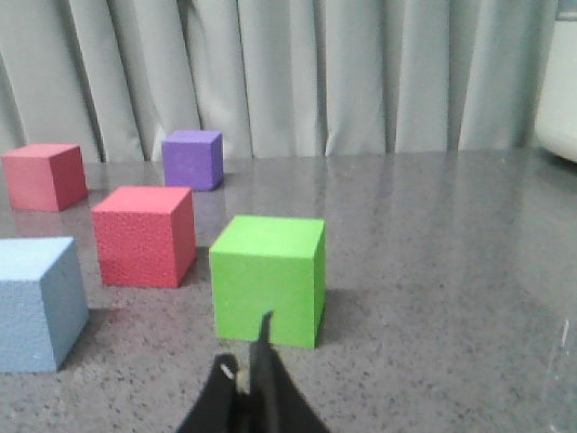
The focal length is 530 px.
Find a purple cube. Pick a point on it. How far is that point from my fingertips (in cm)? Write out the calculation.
Where the fingertips would meet: pixel (251, 393), depth ≈ 11.7 cm
Purple cube: pixel (192, 152), depth ≈ 61.2 cm
Ahead = object depth - fingertip depth = 61.2 - 11.7 = 49.5 cm
Right of the fingertips ≈ -5.6 cm
Down from the fingertips ≈ -14.1 cm
Total distance = √(ahead² + right² + down²) = √(49.5² + (-5.6)² + (-14.1)²) = 51.8 cm
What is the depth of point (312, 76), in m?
0.713
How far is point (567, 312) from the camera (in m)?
0.344
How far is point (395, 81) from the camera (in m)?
0.721
